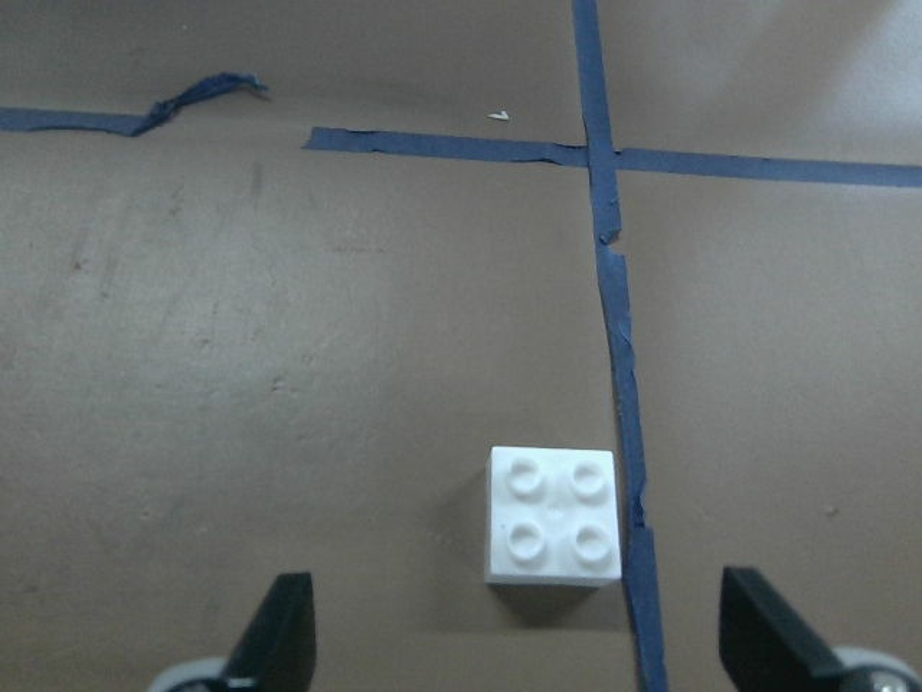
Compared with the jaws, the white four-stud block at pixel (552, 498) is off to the right.
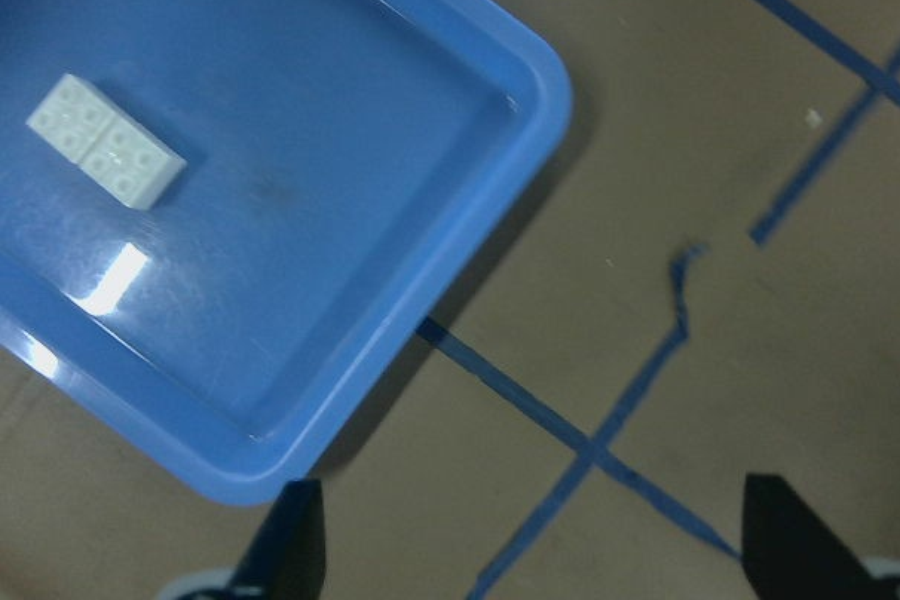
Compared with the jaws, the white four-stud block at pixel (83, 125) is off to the left.
